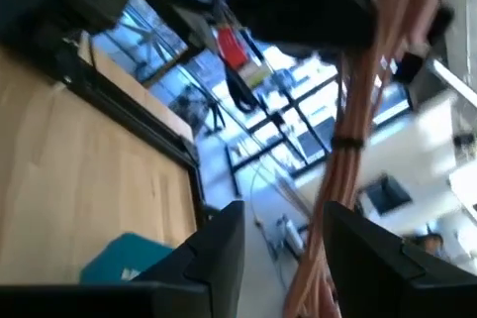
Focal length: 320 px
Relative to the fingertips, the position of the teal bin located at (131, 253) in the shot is lower.
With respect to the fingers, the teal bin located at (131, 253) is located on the left.
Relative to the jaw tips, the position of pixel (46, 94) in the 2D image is higher.
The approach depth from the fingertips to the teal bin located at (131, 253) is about 21.0 centimetres.
